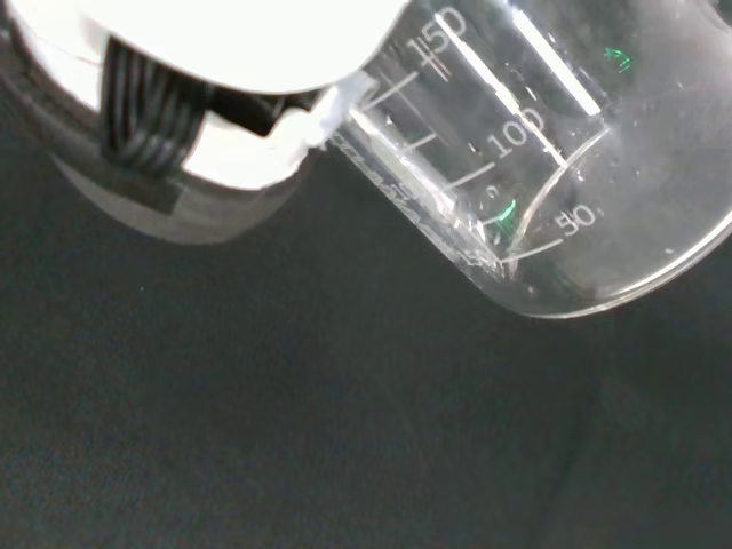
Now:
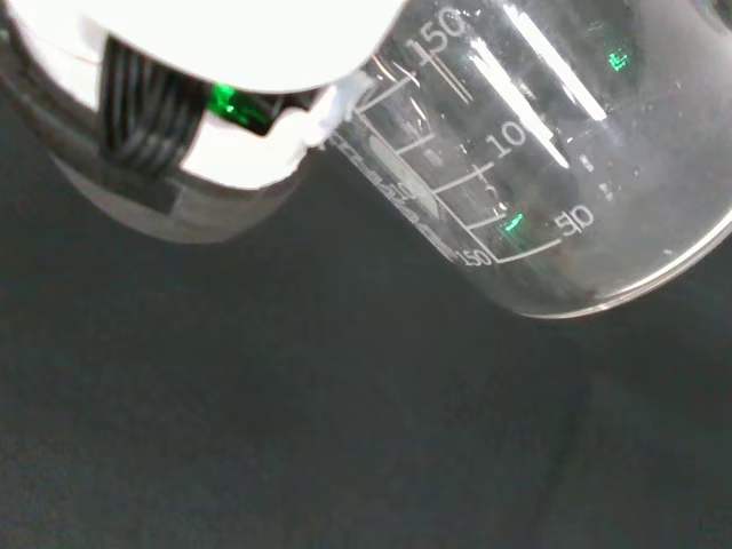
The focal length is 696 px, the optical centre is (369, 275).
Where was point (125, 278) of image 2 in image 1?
[92, 274]
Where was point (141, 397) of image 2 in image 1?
[109, 401]
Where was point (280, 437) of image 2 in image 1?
[259, 443]
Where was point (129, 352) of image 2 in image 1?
[96, 354]
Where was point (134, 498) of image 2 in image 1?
[101, 508]
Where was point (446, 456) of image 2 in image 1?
[436, 463]
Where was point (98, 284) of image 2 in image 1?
[63, 280]
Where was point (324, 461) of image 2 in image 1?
[306, 468]
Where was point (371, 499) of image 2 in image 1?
[355, 508]
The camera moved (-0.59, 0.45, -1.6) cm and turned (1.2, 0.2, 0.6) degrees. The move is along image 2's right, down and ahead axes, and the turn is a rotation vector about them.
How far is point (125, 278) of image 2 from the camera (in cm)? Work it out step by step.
Match in image 1: (92, 274)
Lens distortion: small
Without the rotation = (92, 274) rotated by (-1.2, -0.2, -0.6) degrees = (89, 292)
Parallax in x = 89 - 125 = -36 px
Pixels from centre = 89 - 369 = -280 px
Depth = (focal length * move right - pixels from centre * move ahead) / parallax = (696 * (-0.59) - (-280) * (-1.6)) / (-36) = (-410.64 - 448) / (-36) = -858.64 / (-36) = 23.9 cm
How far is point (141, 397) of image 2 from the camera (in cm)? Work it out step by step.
Match in image 1: (109, 401)
Lens distortion: small
Without the rotation = (109, 401) rotated by (-1.2, -0.2, -0.6) degrees = (107, 419)
Parallax in x = 107 - 141 = -34 px
Pixels from centre = 107 - 369 = -262 px
Depth = (focal length * move right - pixels from centre * move ahead) / parallax = (696 * (-0.59) - (-262) * (-1.6)) / (-34) = (-410.64 - 419.2) / (-34) = -829.84 / (-34) = 24.4 cm
